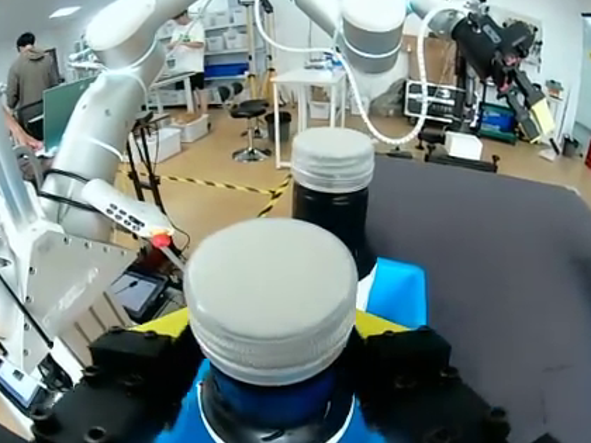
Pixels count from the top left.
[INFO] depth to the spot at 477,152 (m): 2.078
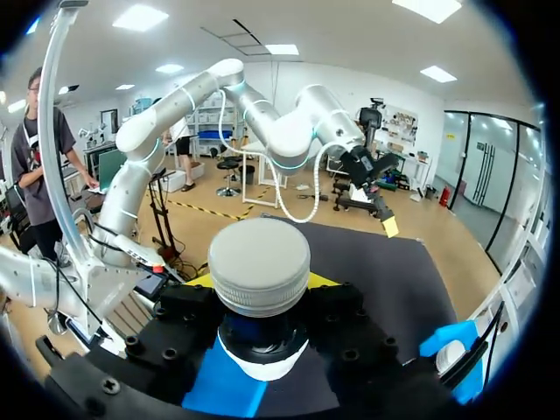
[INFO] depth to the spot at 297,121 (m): 0.378
